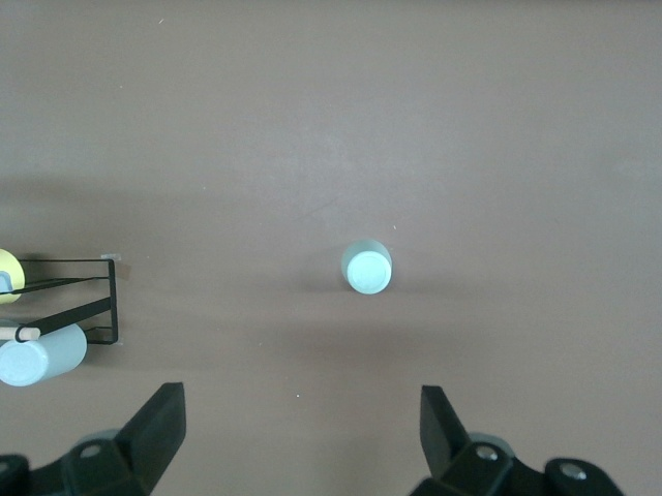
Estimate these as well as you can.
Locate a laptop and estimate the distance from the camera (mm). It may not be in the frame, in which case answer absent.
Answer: absent
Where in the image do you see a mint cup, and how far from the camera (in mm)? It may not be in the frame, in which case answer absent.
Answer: (366, 270), 507 millimeters
